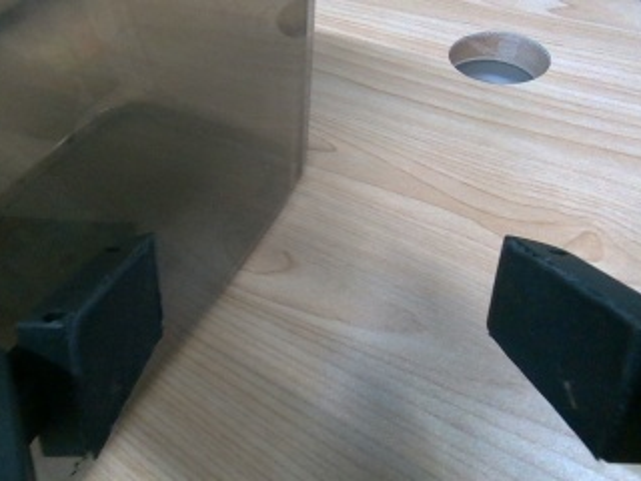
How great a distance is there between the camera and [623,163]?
0.619 ft

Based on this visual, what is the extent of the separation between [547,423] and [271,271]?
98 mm

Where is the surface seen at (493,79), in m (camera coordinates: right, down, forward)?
(0.092, -0.087, 0.242)

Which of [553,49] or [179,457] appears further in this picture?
[553,49]

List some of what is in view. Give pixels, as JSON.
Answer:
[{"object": "dark see-through wall", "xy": [87, 151]}]

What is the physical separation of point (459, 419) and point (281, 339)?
59 millimetres

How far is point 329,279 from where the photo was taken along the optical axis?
159mm

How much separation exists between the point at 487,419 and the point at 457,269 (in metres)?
0.051

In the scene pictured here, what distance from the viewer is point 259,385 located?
13.7 centimetres

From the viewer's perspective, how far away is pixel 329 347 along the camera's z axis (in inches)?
5.67

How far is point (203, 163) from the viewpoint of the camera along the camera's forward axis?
0.119 m

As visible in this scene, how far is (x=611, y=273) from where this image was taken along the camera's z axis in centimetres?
15.8

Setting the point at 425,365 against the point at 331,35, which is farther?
the point at 331,35

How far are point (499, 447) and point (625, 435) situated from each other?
6.3 cm

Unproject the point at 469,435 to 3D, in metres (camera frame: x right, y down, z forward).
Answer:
(0.042, 0.056, 0.127)

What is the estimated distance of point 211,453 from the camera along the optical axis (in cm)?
12.5

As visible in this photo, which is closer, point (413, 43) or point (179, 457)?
point (179, 457)

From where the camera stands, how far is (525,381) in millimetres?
136
